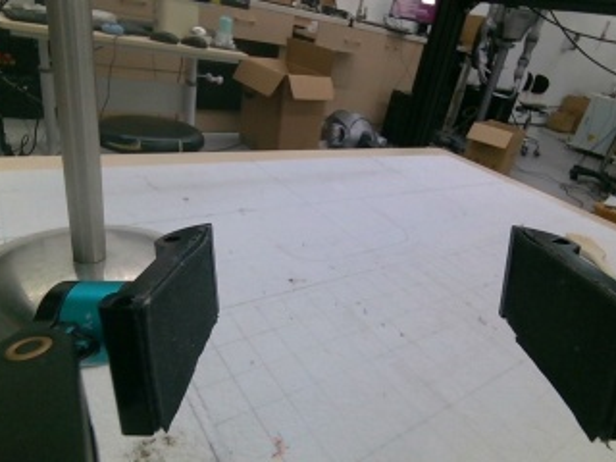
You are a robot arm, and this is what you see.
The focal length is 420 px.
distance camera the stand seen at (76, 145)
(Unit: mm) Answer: about 228 mm
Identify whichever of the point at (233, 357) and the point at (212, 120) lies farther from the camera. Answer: the point at (212, 120)
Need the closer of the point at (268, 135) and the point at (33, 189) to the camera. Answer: the point at (33, 189)
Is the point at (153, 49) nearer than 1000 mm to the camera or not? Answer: nope
